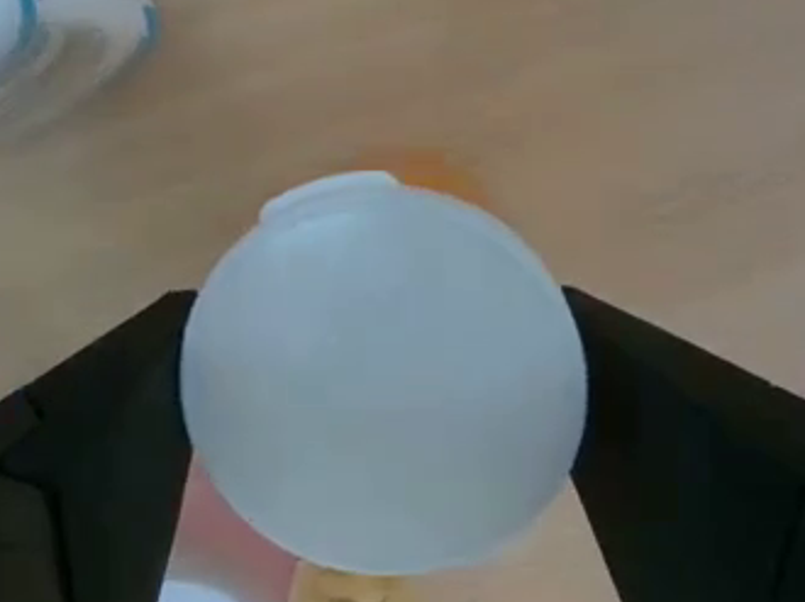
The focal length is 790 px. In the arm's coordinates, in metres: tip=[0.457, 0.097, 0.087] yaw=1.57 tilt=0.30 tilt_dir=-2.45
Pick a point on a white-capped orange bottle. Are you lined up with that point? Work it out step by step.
White-capped orange bottle: at (379, 361)
Where the gripper would land: (368, 325)
Gap right in the image ~ 0.004 m
Gap up in the image ~ 0.004 m
Image right, in the arm's axes = (cos(yaw), sin(yaw)) = (cos(1.57), sin(1.57)) = (0.001, 1.000)
Image up, in the arm's axes = (-sin(yaw), cos(yaw)) = (-1.000, 0.001)
Move = gap right * image right + gap up * image up = 0.004 * (0.001, 1.000) + 0.004 * (-1.000, 0.001) = (-0.004, 0.004) m
Target = tip + move = (0.457, 0.097) + (-0.004, 0.004) = (0.453, 0.101) m
Distance to move = sqrt((-0.004)**2 + 0.004**2) = 0.006 m
Lined up (within 0.02 m)? 0.006 < 0.02, so yes
